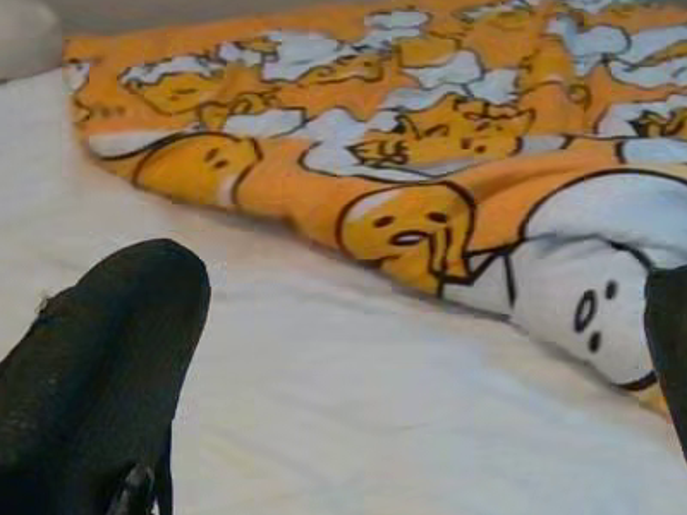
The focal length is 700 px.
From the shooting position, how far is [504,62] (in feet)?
2.711

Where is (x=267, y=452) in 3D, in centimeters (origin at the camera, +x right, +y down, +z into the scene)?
(-3.9, 10.1, 36.9)

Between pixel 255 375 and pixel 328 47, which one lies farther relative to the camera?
pixel 328 47

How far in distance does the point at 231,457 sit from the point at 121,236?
27.1 cm

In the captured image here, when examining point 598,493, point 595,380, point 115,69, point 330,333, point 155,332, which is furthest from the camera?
point 115,69

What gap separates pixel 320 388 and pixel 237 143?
0.914 feet

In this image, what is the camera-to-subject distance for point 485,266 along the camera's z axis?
0.426 meters

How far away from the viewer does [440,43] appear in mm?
921

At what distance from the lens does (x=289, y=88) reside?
2.669 ft

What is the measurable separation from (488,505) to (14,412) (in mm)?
299

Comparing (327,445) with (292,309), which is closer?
(327,445)

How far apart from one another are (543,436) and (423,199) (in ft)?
0.582

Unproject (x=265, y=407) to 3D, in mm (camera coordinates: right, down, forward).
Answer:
(-43, 84, 396)

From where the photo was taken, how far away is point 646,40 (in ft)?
2.812

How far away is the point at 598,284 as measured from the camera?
0.379 metres

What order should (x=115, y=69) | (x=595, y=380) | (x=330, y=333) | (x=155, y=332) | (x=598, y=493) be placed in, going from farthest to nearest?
1. (x=115, y=69)
2. (x=330, y=333)
3. (x=595, y=380)
4. (x=598, y=493)
5. (x=155, y=332)

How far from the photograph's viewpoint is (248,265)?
52.1cm

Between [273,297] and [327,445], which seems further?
[273,297]

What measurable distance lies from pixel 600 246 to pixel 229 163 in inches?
12.32

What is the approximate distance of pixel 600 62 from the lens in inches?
31.63

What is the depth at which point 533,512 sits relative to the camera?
0.322 meters

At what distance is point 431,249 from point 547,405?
0.127 metres

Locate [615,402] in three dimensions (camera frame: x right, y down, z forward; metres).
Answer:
(0.144, 0.077, 0.369)
